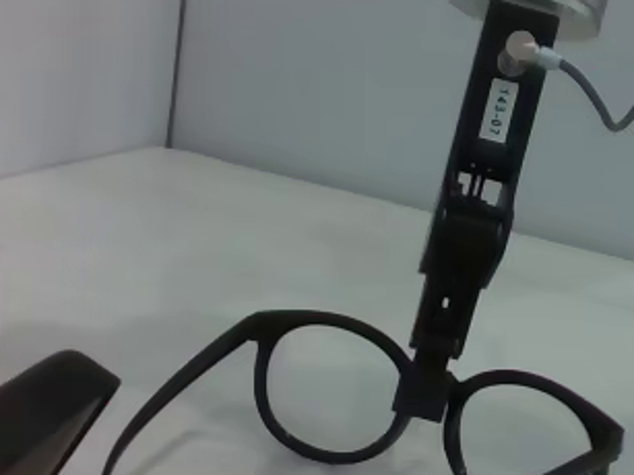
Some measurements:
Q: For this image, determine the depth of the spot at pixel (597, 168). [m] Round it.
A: Somewhere near 0.85 m.
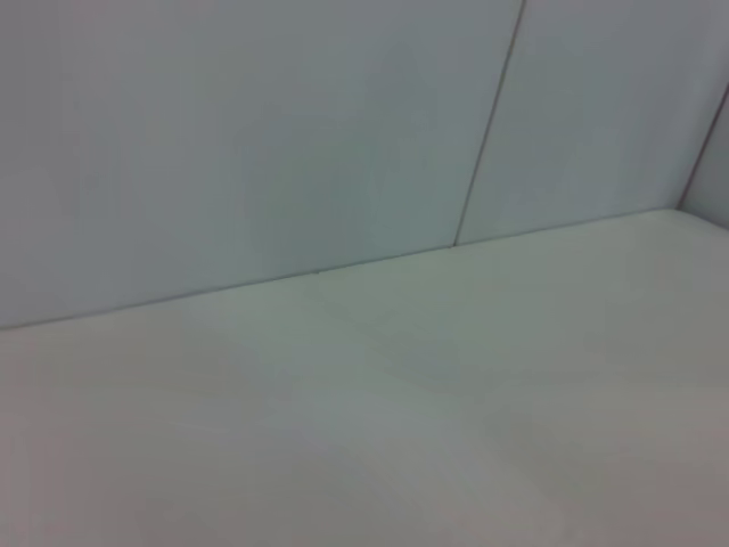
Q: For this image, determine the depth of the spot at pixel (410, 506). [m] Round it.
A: Somewhere near 0.29 m.
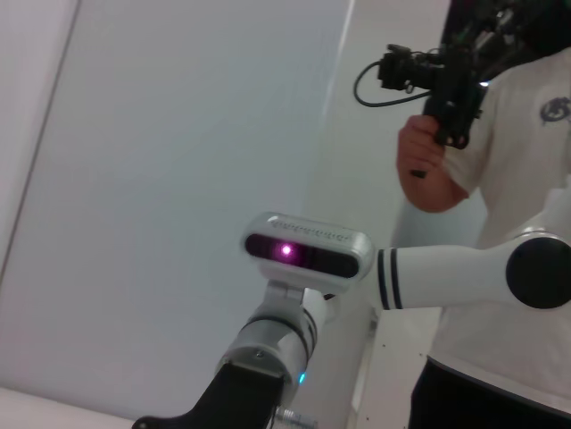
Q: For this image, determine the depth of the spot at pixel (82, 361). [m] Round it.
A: Somewhere near 0.77 m.
